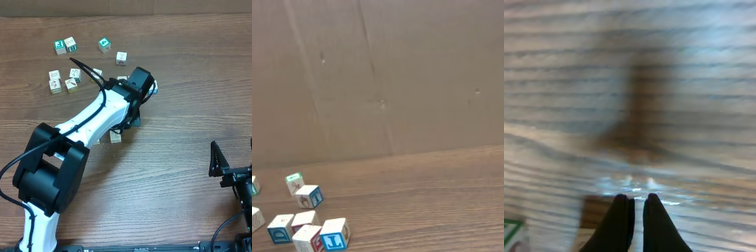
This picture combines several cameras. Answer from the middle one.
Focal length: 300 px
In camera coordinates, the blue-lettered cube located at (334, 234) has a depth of 39 centimeters.
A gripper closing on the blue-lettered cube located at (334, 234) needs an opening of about 4 centimeters.
